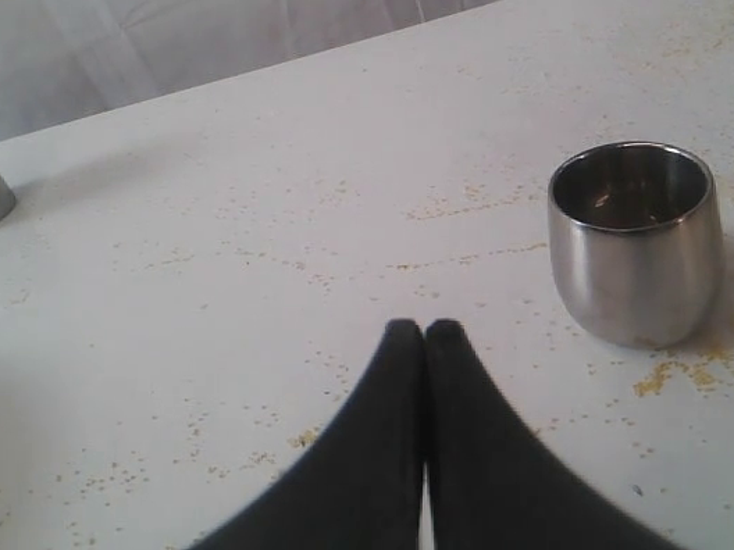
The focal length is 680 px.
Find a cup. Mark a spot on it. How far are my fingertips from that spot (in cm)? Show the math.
Where the fingertips would meet: pixel (423, 370), depth: about 12.0 cm
Cup: pixel (637, 240), depth: about 27.2 cm
Forward = object depth - fingertip depth = 27.2 - 12.0 = 15.2 cm
Right of the fingertips: about 8.7 cm
Down from the fingertips: about -1.1 cm
Total distance = sqrt(forward^2 + right^2 + down^2) = sqrt(15.2^2 + 8.7^2 + (-1.1)^2) = 17.5 cm
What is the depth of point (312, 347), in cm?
36.2
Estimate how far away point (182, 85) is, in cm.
81.3
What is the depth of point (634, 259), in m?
0.276
